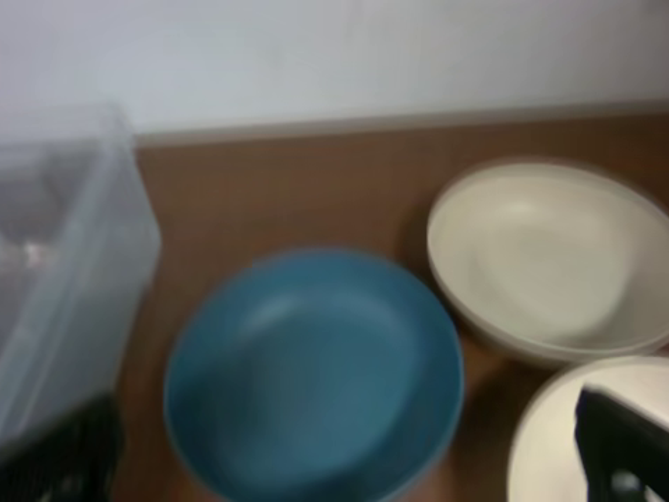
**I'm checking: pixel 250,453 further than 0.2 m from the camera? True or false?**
True

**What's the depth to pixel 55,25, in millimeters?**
507 mm

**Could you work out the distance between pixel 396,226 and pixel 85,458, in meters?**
0.395 m

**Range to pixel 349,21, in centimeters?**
50.8 cm

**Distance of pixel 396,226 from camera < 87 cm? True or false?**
True

